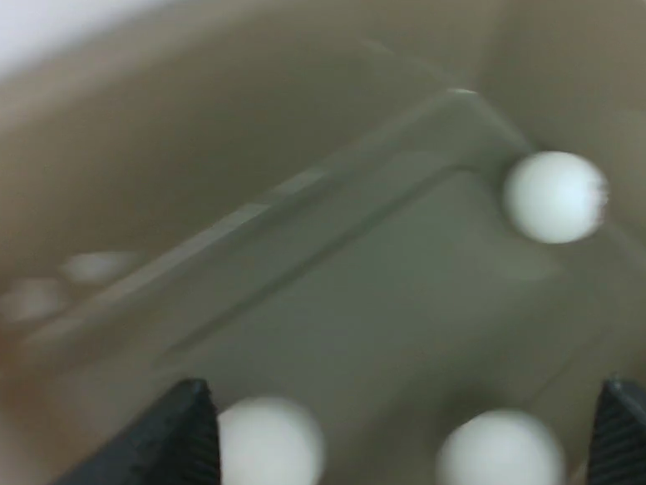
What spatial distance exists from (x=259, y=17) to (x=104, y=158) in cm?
7.1

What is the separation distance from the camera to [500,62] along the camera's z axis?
0.375m

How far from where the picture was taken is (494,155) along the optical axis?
0.374 metres

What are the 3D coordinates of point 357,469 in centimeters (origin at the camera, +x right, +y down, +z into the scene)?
(1.4, 8.9, 29.3)

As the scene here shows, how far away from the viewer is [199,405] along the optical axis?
0.108 meters

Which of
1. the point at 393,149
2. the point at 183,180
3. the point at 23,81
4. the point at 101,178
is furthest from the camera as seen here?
the point at 393,149

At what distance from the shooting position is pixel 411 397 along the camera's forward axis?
30.9 cm

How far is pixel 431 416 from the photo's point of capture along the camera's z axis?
1.005 feet

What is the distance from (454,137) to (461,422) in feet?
0.474

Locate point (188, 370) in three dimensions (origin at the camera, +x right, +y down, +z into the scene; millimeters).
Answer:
(-53, 51, 303)

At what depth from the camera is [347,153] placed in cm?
35.0

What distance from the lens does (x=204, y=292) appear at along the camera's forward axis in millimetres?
319

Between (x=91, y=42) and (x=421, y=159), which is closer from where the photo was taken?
(x=91, y=42)

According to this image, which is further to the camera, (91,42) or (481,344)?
(481,344)

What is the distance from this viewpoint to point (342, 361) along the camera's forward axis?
0.313 meters

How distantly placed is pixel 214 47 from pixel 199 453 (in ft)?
0.587

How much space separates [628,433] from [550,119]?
298mm

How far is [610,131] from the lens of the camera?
13.80 inches

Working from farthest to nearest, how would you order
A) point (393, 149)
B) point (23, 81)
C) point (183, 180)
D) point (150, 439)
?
point (393, 149)
point (183, 180)
point (23, 81)
point (150, 439)

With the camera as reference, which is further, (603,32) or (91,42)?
(603,32)

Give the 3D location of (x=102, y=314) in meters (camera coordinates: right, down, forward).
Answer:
(-0.087, 0.028, 0.307)

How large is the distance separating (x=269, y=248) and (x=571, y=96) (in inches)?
6.48

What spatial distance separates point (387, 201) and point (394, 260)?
31 mm
